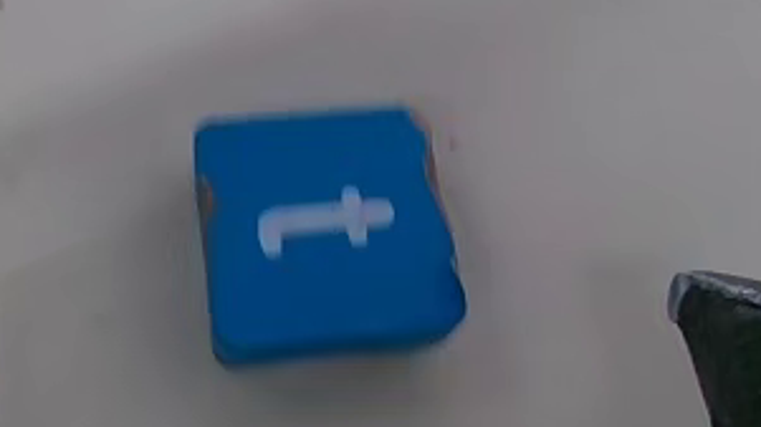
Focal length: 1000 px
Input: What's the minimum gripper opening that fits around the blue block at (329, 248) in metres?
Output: I'd put it at 0.030 meters.
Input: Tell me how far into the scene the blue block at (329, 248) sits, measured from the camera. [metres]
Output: It's about 0.120 meters away.
